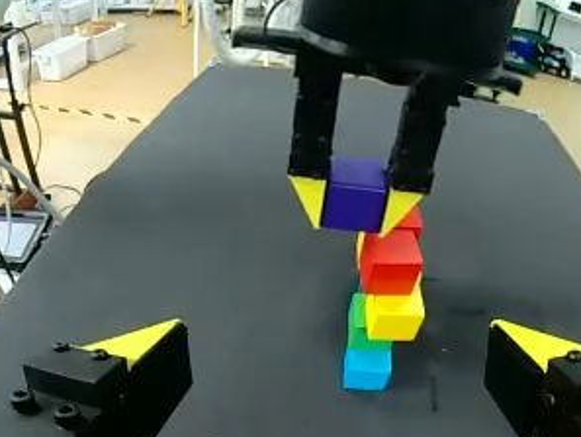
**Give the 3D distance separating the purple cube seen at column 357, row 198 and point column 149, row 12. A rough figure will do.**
about 470 cm

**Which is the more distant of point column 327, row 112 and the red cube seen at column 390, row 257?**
the red cube seen at column 390, row 257

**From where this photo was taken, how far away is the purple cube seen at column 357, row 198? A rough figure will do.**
about 22 cm

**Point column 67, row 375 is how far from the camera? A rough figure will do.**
about 7 cm

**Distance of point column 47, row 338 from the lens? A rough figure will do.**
about 30 cm

